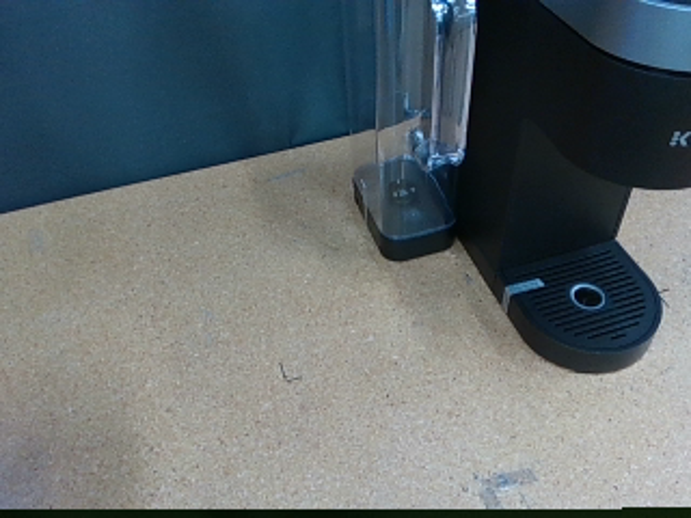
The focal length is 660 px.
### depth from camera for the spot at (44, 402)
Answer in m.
Roughly 0.542 meters

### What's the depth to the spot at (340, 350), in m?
Roughly 0.564 meters

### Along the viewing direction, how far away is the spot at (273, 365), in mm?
Roughly 556 millimeters

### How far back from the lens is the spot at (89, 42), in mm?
Roughly 633 millimeters

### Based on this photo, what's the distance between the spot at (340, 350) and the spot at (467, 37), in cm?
Roughly 27.2 centimeters

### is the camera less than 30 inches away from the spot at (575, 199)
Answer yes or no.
Yes

